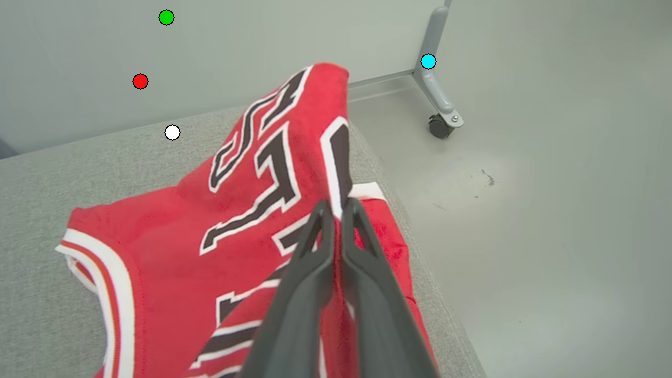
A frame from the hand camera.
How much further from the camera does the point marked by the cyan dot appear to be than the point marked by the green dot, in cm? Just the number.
26.4
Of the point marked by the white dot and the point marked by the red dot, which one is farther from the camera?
point marked by the red dot
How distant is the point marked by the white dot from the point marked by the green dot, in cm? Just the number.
32.4
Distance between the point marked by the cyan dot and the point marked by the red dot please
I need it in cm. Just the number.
63.2
